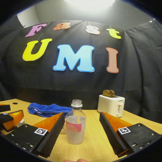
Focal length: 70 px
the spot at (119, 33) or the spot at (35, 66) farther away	the spot at (119, 33)
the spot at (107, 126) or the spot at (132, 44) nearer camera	the spot at (107, 126)
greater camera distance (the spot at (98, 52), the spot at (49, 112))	the spot at (98, 52)
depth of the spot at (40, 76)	57.5 centimetres
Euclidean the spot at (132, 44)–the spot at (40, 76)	112.8 centimetres
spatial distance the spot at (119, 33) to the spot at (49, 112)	127.9 centimetres
